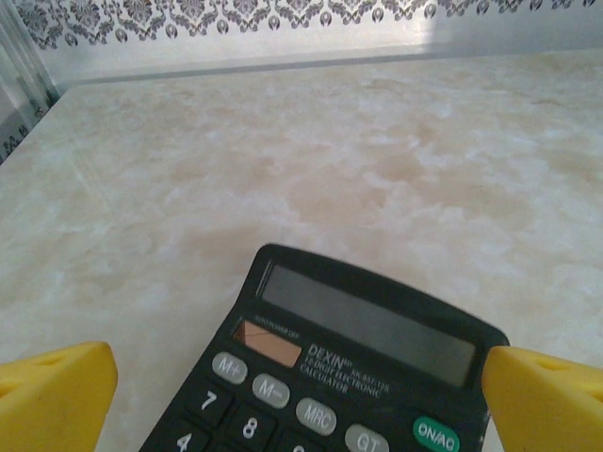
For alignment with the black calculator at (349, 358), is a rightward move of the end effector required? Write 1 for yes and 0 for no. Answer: 1
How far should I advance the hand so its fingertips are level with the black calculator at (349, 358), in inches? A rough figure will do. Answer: About 2 in.
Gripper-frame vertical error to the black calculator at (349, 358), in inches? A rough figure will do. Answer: 2 in down.
